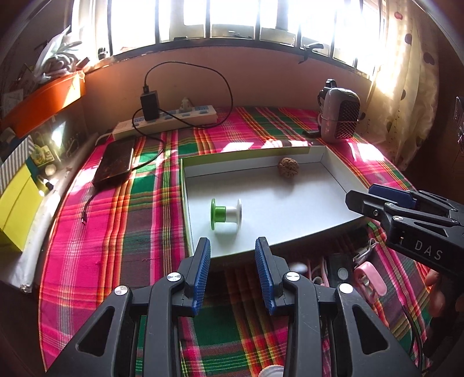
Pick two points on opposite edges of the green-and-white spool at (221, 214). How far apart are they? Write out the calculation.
True size ~ 3.1 cm
Endpoints: (210, 214), (241, 214)
Size in pixels = 241 - 210 = 31 px
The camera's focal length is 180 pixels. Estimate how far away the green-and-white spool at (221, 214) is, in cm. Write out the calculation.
Distance from the camera = focal length * true size / size in pixels = 180 * 3.1 / 31 = 18.0 cm
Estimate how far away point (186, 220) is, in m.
0.163
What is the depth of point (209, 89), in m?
0.442
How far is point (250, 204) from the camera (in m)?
0.221
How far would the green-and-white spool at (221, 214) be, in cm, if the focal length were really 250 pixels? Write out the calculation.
Distance from the camera = focal length * true size / size in pixels = 250 * 3.1 / 31 = 25.0 cm
